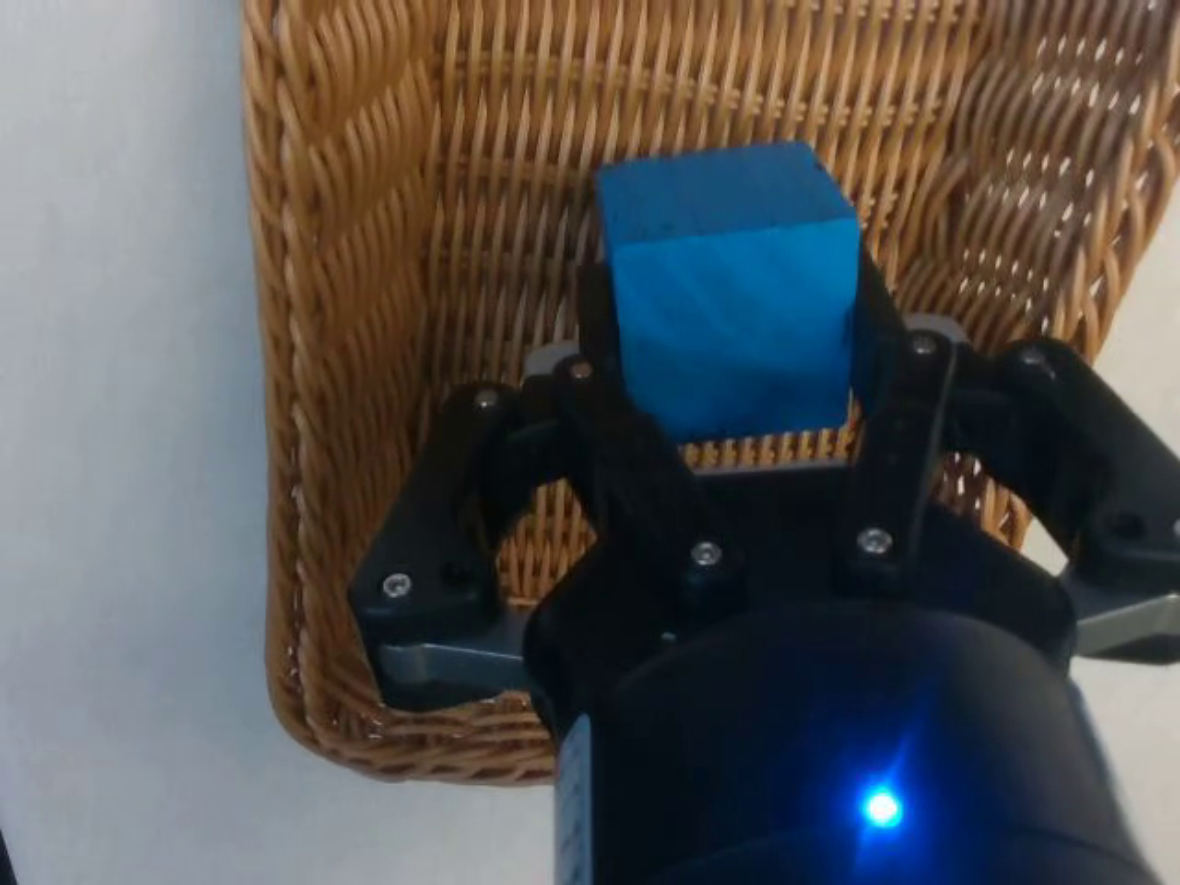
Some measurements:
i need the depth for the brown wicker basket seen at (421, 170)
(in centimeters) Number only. 27.9
